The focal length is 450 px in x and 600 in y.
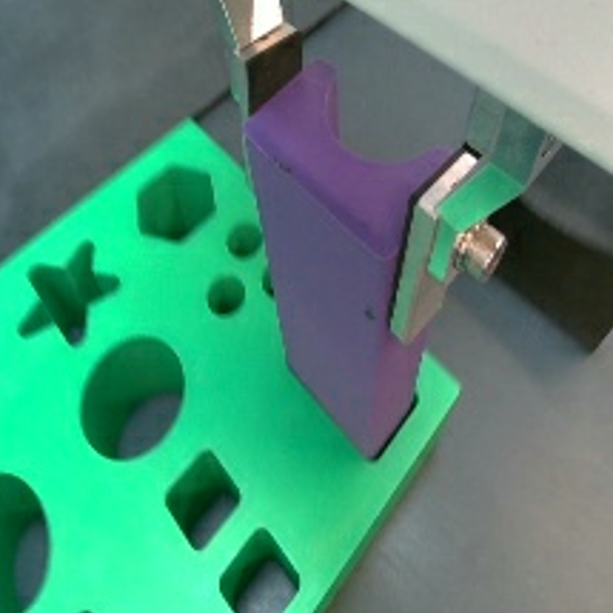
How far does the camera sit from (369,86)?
40.8 centimetres

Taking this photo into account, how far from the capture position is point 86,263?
275mm

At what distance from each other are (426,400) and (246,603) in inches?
4.64

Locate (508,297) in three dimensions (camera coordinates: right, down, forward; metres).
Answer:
(0.138, -0.004, 0.303)

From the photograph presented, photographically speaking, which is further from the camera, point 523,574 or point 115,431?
point 115,431

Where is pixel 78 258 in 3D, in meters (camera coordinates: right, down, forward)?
(-0.137, -0.022, 0.268)

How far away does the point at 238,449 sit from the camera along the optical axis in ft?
0.686

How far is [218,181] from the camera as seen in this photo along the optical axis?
11.34 inches

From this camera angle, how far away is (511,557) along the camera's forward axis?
23.0cm

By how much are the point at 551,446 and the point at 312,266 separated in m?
0.192

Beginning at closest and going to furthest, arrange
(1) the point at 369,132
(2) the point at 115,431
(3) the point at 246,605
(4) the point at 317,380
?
1. (4) the point at 317,380
2. (3) the point at 246,605
3. (2) the point at 115,431
4. (1) the point at 369,132

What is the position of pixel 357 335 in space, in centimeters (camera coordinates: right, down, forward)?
(1.7, 0.7, 14.6)

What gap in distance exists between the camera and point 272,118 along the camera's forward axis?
0.453 feet

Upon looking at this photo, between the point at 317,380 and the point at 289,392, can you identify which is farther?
the point at 289,392

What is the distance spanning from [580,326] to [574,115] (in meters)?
0.254

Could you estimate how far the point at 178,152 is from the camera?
11.87 inches

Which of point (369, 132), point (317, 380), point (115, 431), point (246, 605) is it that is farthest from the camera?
point (369, 132)

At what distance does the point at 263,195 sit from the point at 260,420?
9.7 centimetres

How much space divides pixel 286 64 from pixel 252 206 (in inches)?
5.47

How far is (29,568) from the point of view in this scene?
233mm

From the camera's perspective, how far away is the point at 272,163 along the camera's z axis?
0.135 metres

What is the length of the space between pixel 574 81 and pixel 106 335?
0.231 m
